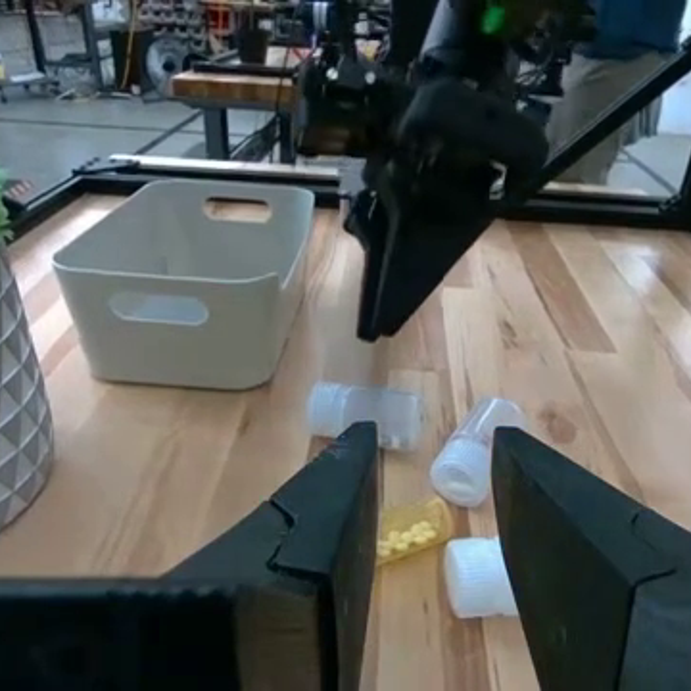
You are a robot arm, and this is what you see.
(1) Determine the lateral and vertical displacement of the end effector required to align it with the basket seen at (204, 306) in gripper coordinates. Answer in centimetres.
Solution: To center the basket seen at (204, 306) on the tool axis, the gripper moves 12.0 centimetres left and 4.6 centimetres down.
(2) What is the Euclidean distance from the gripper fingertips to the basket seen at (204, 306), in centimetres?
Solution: Distance from the claw tips to the basket seen at (204, 306) is estimated at 29.1 centimetres.
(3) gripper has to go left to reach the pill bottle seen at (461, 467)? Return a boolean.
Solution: false
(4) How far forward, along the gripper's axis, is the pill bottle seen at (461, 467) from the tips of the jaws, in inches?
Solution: The gripper's remaining advance to be level with the pill bottle seen at (461, 467) is 7.4 inches.
